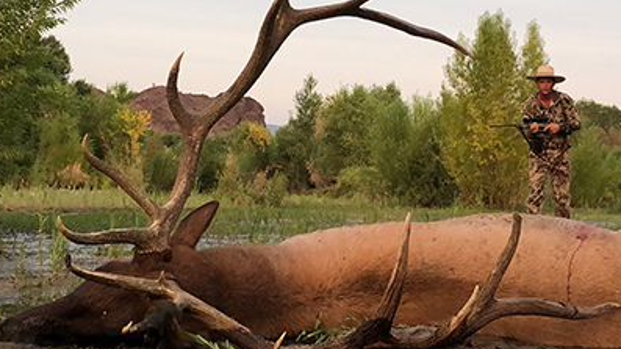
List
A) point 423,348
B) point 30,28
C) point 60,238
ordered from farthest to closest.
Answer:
1. point 30,28
2. point 60,238
3. point 423,348

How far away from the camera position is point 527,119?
12222 mm

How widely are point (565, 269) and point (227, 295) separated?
180 cm

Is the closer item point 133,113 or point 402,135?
point 402,135

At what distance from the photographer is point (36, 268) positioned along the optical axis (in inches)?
375

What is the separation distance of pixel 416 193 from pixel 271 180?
7654 millimetres

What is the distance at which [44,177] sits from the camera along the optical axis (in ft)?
88.6

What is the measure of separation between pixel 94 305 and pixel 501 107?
22.9m

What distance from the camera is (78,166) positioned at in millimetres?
30059

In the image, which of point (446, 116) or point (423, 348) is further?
point (446, 116)

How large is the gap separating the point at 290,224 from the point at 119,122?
2464cm

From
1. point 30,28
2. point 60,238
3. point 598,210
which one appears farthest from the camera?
point 598,210

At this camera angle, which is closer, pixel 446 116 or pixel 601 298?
pixel 601 298

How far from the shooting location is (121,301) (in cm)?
539

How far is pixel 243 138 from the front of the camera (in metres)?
40.0

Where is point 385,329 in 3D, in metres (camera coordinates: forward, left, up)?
(4.60, -0.35, -0.71)

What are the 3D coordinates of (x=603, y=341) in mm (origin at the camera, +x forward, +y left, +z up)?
(5165, -1510, -864)

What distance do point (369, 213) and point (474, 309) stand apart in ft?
46.8

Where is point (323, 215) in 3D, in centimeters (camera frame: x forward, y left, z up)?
(1748, -22, -71)

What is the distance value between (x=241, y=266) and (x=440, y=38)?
1.73 metres

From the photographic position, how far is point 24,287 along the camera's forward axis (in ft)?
25.9

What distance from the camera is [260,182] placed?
22928mm

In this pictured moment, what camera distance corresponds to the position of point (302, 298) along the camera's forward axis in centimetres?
552
